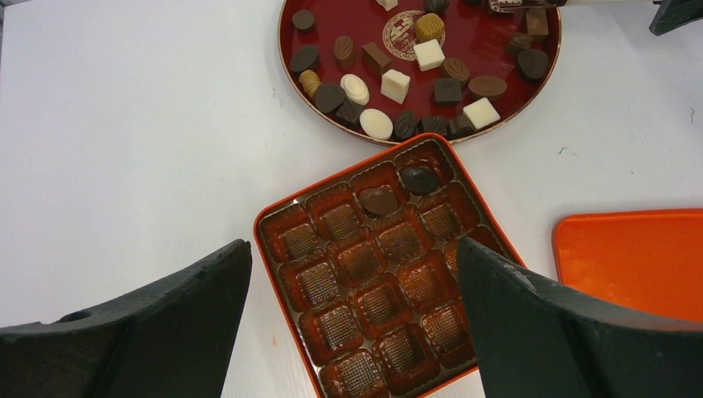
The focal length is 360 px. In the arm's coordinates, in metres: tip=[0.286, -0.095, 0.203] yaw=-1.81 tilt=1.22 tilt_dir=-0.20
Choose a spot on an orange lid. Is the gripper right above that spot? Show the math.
Orange lid: pixel (628, 254)
Going straight down, the gripper lands at: (373, 288)
Error right in the image ≈ 0.229 m
Error up in the image ≈ 0.027 m
Image right, in the arm's axes = (cos(yaw), sin(yaw)) = (cos(-1.81), sin(-1.81)) = (-0.237, -0.972)
Image up, in the arm's axes = (-sin(yaw), cos(yaw)) = (0.972, -0.237)
Move = error right × image right + error up × image up = 0.229 × (-0.237, -0.972) + 0.027 × (0.972, -0.237) = (-0.028, -0.229) m
New position = tip + move = (0.286, -0.095) + (-0.028, -0.229) = (0.258, -0.324) m
Length of the move = √((-0.028)² + (-0.229)²) = 0.231 m
Lined up (within 0.02 m)? 0.231 ≥ 0.02, so no
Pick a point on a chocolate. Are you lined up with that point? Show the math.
Chocolate: pixel (306, 57)
Going straight down, the gripper lands at: (373, 288)
Error right in the image ≈ -0.068 m
Error up in the image ≈ 0.246 m
Image right, in the arm's axes = (cos(yaw), sin(yaw)) = (cos(-1.81), sin(-1.81)) = (-0.237, -0.972)
Image up, in the arm's axes = (-sin(yaw), cos(yaw)) = (0.972, -0.237)
Move = error right × image right + error up × image up = -0.068 × (-0.237, -0.972) + 0.246 × (0.972, -0.237) = (0.255, 0.008) m
New position = tip + move = (0.286, -0.095) + (0.255, 0.008) = (0.541, -0.087) m
Length of the move = √(0.255² + 0.008²) = 0.255 m
Lined up (within 0.02 m)? 0.255 ≥ 0.02, so no
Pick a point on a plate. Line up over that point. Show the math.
Plate: pixel (477, 31)
Going straight down, the gripper lands at: (373, 288)
Error right in the image ≈ 0.121 m
Error up in the image ≈ 0.279 m
Image right, in the arm's axes = (cos(yaw), sin(yaw)) = (cos(-1.81), sin(-1.81)) = (-0.237, -0.972)
Image up, in the arm's axes = (-sin(yaw), cos(yaw)) = (0.972, -0.237)
Move = error right × image right + error up × image up = 0.121 × (-0.237, -0.972) + 0.279 × (0.972, -0.237) = (0.243, -0.184) m
New position = tip + move = (0.286, -0.095) + (0.243, -0.184) = (0.529, -0.279) m
Length of the move = √(0.243² + (-0.184)²) = 0.305 m
Lined up before moving (within 0.02 m)? 0.305 ≥ 0.02, so no
